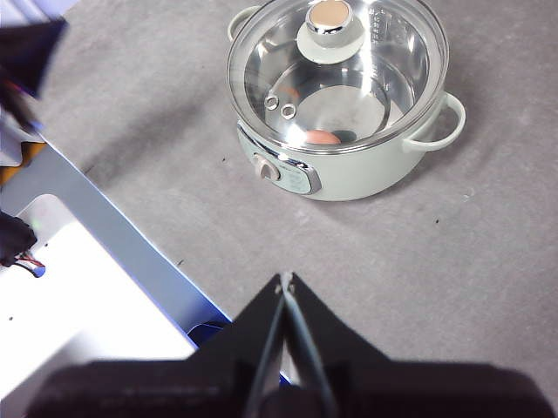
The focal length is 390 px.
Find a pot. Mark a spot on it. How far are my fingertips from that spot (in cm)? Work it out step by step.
Where the fingertips would meet: at (285, 283), depth ≈ 13.4 cm
Pot: at (367, 169), depth ≈ 41.9 cm
Ahead = object depth - fingertip depth = 41.9 - 13.4 = 28.5 cm
Right of the fingertips ≈ 8.7 cm
Down from the fingertips ≈ -6.7 cm
Straight-line distance = √(ahead² + right² + down²) = √(28.5² + 8.7² + (-6.7)²) = 30.5 cm
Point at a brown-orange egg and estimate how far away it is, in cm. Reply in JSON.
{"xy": [323, 136], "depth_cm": 50.0}
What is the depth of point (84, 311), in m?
0.503
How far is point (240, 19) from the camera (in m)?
0.517
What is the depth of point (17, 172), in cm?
164.3
